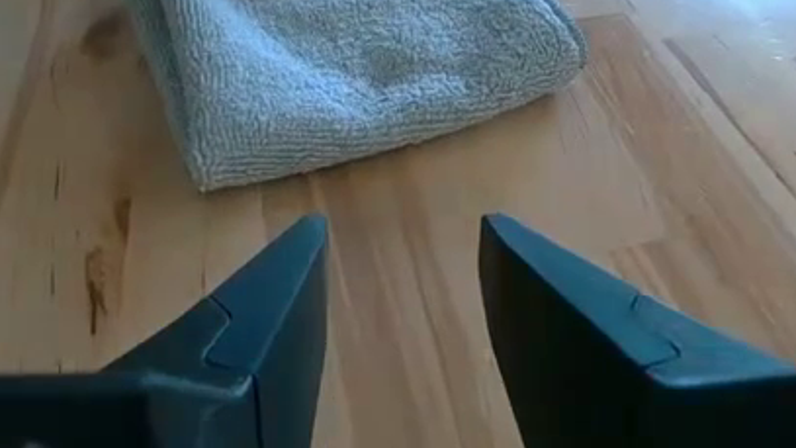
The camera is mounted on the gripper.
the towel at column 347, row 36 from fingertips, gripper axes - 1.2 cm left, 0.1 cm up, 16.5 cm forward
